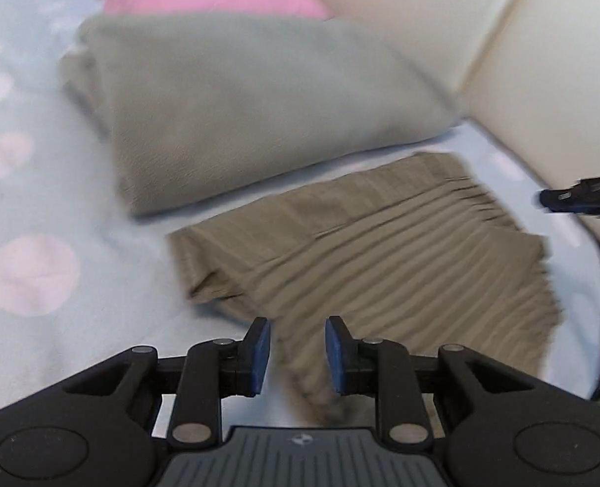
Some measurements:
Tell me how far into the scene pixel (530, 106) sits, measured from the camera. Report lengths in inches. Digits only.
22.0
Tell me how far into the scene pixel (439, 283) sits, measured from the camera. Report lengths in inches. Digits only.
10.1
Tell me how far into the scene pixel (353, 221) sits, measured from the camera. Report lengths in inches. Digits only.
10.5
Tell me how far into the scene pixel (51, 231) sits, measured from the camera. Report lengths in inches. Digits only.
8.3
